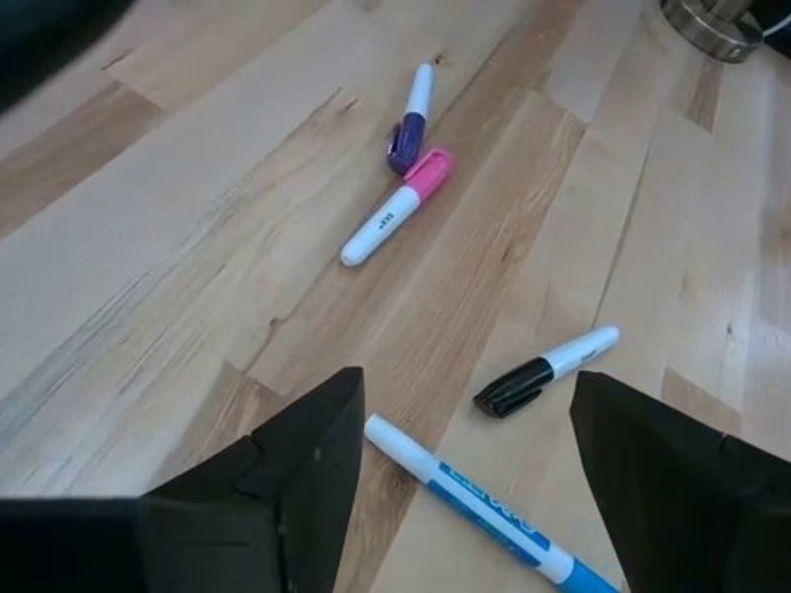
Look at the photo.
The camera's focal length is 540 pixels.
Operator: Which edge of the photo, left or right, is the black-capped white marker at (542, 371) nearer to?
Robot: right
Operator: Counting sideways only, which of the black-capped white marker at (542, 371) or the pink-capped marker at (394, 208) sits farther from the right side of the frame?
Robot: the pink-capped marker
